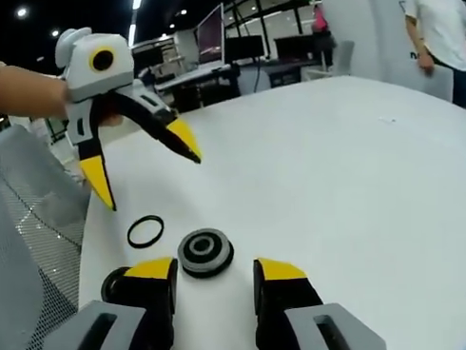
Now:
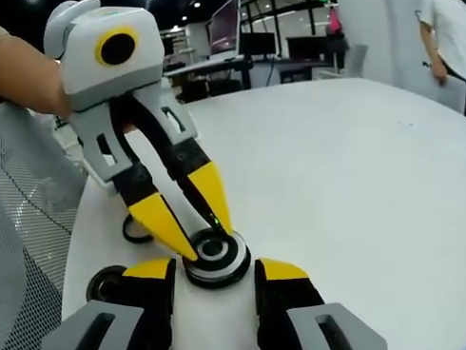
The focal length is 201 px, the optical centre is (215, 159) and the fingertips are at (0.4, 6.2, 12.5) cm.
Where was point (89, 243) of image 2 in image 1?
[100, 250]
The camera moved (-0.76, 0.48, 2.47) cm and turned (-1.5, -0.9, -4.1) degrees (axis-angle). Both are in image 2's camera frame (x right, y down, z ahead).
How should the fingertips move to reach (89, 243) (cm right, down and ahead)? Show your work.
Match in image 1: (100, 250)
Lens distortion: too large to triangulate
Depth ≈ 15.1 cm
Right of the camera ≈ -11.8 cm
Down from the camera ≈ 7.8 cm
From the fingertips = (right, down, depth) - fingertips = (-11.8, 7.8, 15.1) - (0.4, 6.2, 12.5) = (-12.2, 1.6, 2.6) cm
Between the fingers? no
